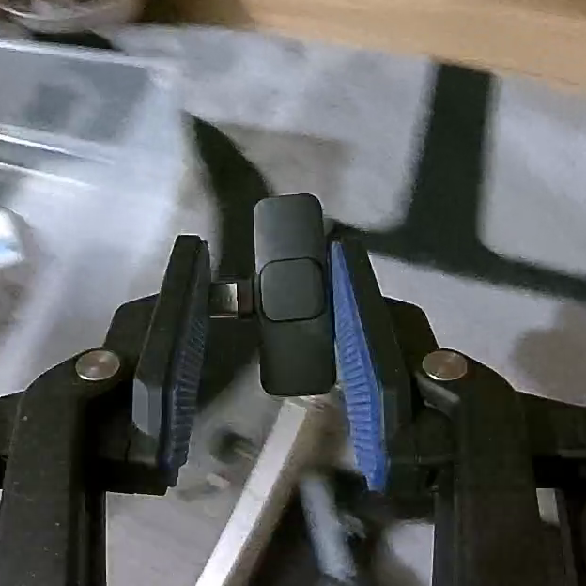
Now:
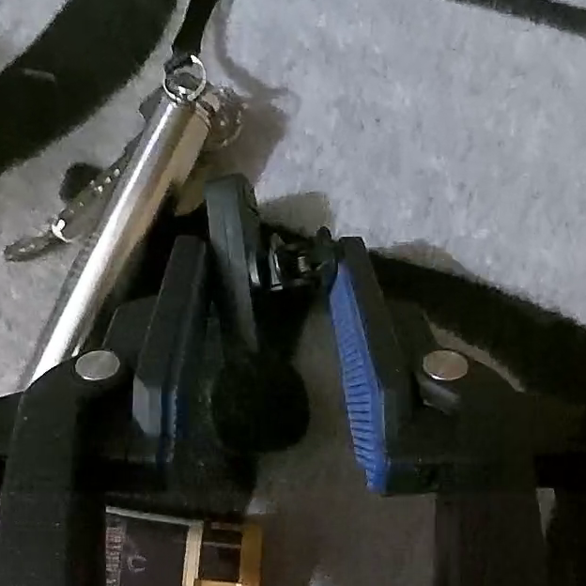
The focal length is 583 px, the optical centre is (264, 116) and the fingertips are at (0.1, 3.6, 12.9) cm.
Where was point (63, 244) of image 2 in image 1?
[218, 489]
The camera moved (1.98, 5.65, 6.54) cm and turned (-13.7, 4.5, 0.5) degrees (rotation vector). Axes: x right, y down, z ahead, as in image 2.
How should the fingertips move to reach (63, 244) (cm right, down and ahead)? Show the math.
In image 1: (218, 489)
Lens distortion: noticeable, but triangulation still works here
With the camera's turn undone = (218, 489) rotated by (13.7, -4.5, -0.5) degrees = (181, 318)
Disparity in x = 181 - 63 = 118 px
Pixels from centre = 181 - 264 = -83 px
Depth = (focal length × move right - pixels from centre × move ahead) / disparity = (583 × 1.98 - (-83) × 6.54) / 118 = (1154.34 - (-542.82)) / 118 = 1697.16 / 118 = 14.4 cm
Right of the camera ≈ -5.3 cm
Down from the camera ≈ 3.3 cm
Offset = (right, down, depth) - fingertips = (-5.3, 3.3, 14.4) - (0.1, 3.6, 12.9) = (-5.4, -0.3, 1.5) cm
Between the fingers? no
